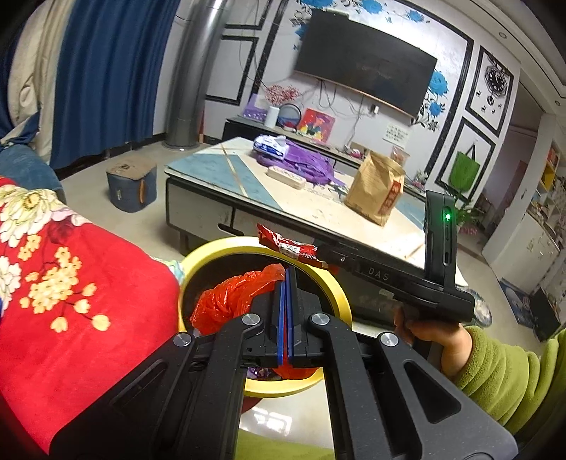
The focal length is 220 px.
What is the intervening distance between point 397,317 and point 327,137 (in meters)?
2.015

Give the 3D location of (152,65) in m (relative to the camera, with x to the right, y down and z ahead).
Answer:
(-1.190, -1.458, 1.306)

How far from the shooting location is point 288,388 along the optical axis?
0.635 ft

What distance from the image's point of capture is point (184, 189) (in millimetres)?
734

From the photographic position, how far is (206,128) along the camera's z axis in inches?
88.13

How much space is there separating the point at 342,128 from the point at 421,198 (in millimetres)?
981

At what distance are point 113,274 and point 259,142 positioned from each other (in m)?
0.911

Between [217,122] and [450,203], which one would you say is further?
[217,122]

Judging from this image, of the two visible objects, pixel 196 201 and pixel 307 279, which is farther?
pixel 196 201

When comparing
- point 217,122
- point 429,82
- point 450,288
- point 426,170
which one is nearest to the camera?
point 450,288

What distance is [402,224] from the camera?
0.901 metres

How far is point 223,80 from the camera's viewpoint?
1.906m

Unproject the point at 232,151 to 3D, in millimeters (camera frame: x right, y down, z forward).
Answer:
(-252, -370, 1030)

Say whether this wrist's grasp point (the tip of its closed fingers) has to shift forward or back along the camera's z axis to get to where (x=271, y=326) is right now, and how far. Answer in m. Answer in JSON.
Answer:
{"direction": "back", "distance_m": 0.052}

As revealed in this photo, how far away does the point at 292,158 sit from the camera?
3.303 feet

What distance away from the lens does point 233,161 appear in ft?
3.038

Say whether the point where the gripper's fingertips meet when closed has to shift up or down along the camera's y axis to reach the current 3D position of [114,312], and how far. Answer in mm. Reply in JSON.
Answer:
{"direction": "down", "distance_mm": 44}

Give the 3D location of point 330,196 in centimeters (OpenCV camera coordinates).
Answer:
(19.7, -12.0, 89.0)

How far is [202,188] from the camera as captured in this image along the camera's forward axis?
710 mm

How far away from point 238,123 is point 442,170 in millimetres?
2077

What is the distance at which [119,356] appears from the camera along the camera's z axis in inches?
4.59

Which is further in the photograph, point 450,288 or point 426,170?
point 426,170

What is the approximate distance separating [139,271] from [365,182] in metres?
0.765

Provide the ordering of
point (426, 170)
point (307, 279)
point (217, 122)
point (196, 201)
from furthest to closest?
point (217, 122) → point (426, 170) → point (196, 201) → point (307, 279)

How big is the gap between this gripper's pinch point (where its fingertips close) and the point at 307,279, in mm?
270

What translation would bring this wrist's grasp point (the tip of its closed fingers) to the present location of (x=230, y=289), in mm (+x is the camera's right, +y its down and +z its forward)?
(-36, 10, 14)

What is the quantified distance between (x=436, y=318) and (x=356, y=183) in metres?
0.714
